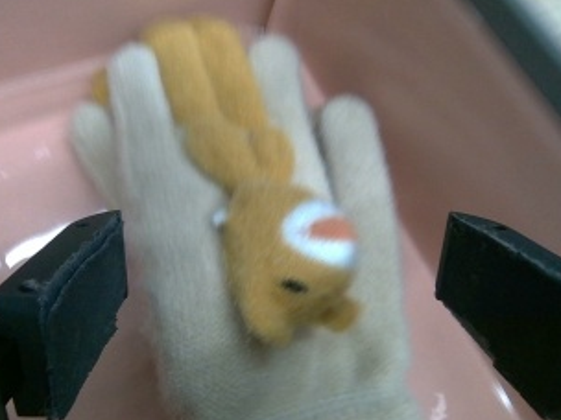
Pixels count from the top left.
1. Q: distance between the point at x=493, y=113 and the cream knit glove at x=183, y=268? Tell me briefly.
approx 10.7cm
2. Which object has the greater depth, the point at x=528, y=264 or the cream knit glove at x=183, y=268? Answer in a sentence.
It would be the cream knit glove at x=183, y=268.
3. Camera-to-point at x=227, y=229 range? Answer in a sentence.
It's roughly 11.9cm from the lens.
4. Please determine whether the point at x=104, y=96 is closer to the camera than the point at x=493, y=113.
no
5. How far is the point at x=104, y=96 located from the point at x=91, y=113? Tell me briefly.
Around 0.8cm.
